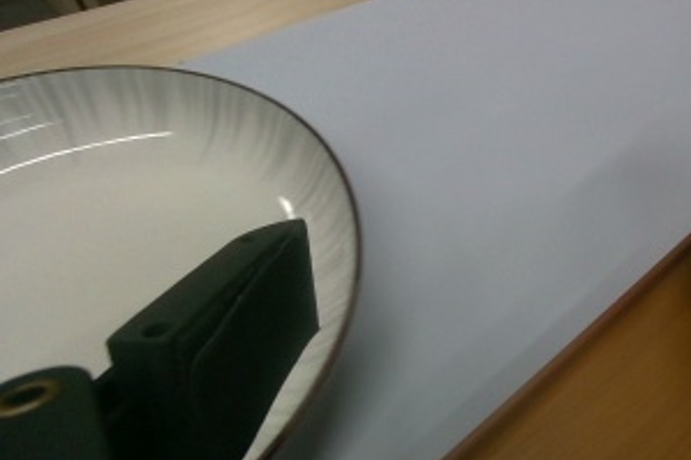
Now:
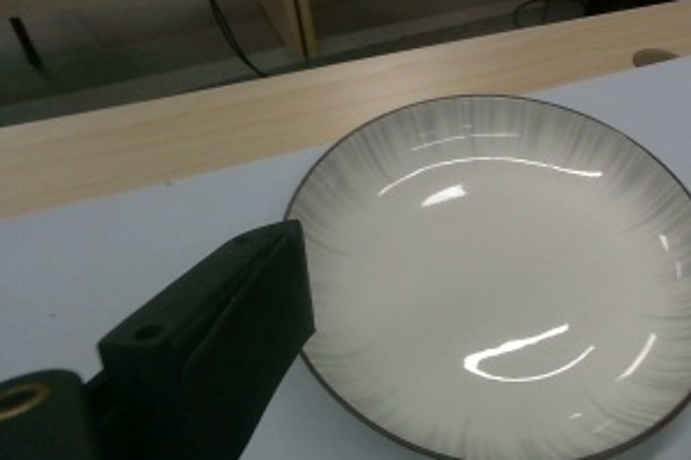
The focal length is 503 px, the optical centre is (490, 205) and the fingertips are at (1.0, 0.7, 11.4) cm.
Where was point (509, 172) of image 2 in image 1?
[139, 163]
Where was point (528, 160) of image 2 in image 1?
[161, 143]
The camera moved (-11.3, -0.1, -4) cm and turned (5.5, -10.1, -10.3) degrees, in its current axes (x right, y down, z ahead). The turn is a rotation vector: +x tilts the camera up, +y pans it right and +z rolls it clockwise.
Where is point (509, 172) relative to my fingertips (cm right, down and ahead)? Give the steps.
In image 1: (139, 163)
Lens distortion: small
Corrected for the turn = (139, 163) rotated by (-5.5, 10.1, 10.3) degrees = (267, 165)
Disparity in x = 267 - 509 = -242 px
Pixels from centre = 267 - 490 = -223 px
Depth = (focal length * move right - pixels from centre * move ahead) / disparity = (503 * (-11.3) - (-223) * (-4)) / (-242) = (-5683.9 - 892) / (-242) = -6575.9 / (-242) = 27.2 cm
Right of the camera = (x - centre x) * depth / focal length = (509 - 490) * 27.2 / 503 = 1.0 cm
Down from the camera = (y - centre y) * depth / focal length = (172 - 205) * 27.2 / 503 = -1.8 cm
Offset = (right, down, depth) - fingertips = (1.0, -1.8, 27.2) - (1.0, 0.7, 11.4) = (0.0, -2.5, 15.8) cm
Between the fingers? no
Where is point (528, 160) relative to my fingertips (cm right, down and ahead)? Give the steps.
In image 1: (161, 143)
Lens distortion: small
Corrected for the turn = (161, 143) rotated by (-5.5, 10.1, 10.3) degrees = (288, 150)
Disparity in x = 288 - 528 = -240 px
Pixels from centre = 288 - 490 = -202 px
Depth = (focal length * move right - pixels from centre * move ahead) / disparity = (503 * (-11.3) - (-202) * (-4)) / (-240) = (-5683.9 - 808) / (-240) = -6491.9 / (-240) = 27.0 cm
Right of the camera = (x - centre x) * depth / focal length = (528 - 490) * 27.0 / 503 = 2.0 cm
Down from the camera = (y - centre y) * depth / focal length = (160 - 205) * 27.0 / 503 = -2.4 cm
Offset = (right, down, depth) - fingertips = (2.0, -2.4, 27.0) - (1.0, 0.7, 11.4) = (1.0, -3.1, 15.6) cm
Between the fingers? no
